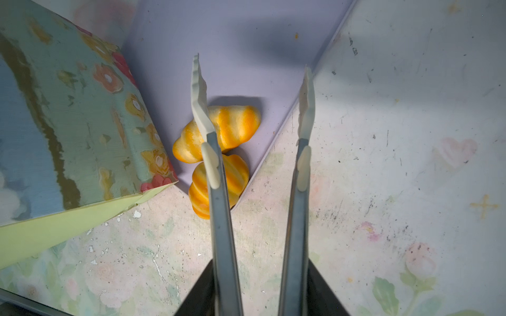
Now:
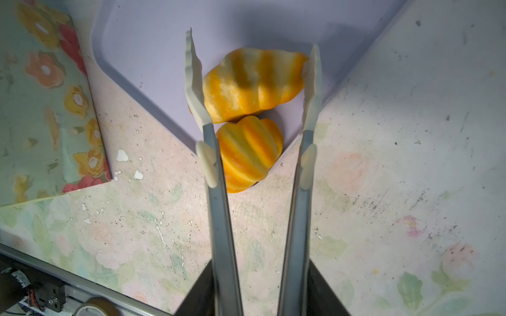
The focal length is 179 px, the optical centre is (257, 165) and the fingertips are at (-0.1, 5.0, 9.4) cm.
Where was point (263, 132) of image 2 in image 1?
[228, 166]
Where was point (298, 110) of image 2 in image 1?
[258, 145]
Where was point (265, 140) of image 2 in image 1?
[230, 172]
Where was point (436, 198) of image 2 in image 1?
[383, 203]
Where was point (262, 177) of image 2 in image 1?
[235, 203]
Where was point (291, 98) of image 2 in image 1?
[248, 138]
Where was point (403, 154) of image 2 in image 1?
[347, 169]
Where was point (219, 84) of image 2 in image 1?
[192, 136]
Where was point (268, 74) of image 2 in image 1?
[227, 123]
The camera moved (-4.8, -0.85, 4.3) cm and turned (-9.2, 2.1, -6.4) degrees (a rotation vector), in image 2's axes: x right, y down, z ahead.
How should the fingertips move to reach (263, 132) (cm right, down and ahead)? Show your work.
Match in image 1: (228, 166)
Lens distortion: small
Without the rotation = (228, 166) rotated by (9.2, -2.1, 6.4) degrees = (222, 133)
Disparity in x = 222 - 263 = -41 px
Pixels from centre = 222 - 257 = -35 px
Depth = (focal length * move right - pixels from centre * move ahead) / disparity = (179 * (-4.8) - (-35) * 4.3) / (-41) = (-859.2 - (-150.5)) / (-41) = -708.7 / (-41) = 17.3 cm
Right of the camera ~ 0.6 cm
Down from the camera ~ -2.9 cm
Offset = (right, down, depth) - fingertips = (0.6, -2.9, 17.3) - (-0.1, 5.0, 9.4) = (0.7, -7.9, 7.9) cm
Between the fingers? no
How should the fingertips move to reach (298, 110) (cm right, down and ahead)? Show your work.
Match in image 1: (258, 145)
Lens distortion: small
Without the rotation = (258, 145) rotated by (9.2, -2.1, 6.4) degrees = (255, 115)
Disparity in x = 255 - 298 = -43 px
Pixels from centre = 255 - 257 = -2 px
Depth = (focal length * move right - pixels from centre * move ahead) / disparity = (179 * (-4.8) - (-2) * 4.3) / (-43) = (-859.2 - (-8.6)) / (-43) = -850.6 / (-43) = 19.8 cm
Right of the camera ~ 4.6 cm
Down from the camera ~ -5.7 cm
Offset = (right, down, depth) - fingertips = (4.6, -5.7, 19.8) - (-0.1, 5.0, 9.4) = (4.7, -10.7, 10.4) cm
Between the fingers? no
